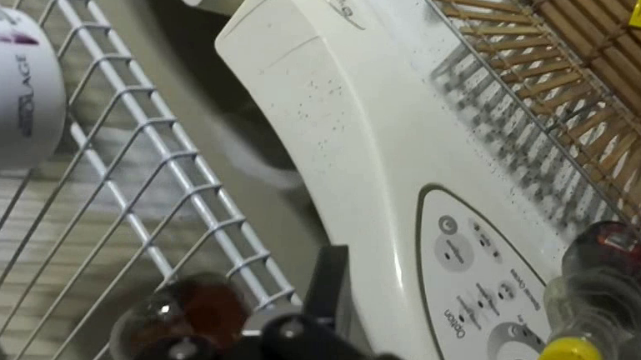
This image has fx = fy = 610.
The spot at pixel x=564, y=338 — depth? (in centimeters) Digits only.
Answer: 31.1
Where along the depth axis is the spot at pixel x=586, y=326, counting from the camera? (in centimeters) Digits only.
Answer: 32.1
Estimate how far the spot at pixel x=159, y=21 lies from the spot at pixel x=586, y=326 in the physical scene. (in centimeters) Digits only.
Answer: 85.5
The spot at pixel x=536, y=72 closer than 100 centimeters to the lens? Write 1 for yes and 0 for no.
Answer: 1
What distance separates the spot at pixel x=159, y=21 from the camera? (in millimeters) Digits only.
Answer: 1005
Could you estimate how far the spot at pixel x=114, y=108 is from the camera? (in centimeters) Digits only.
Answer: 39.5
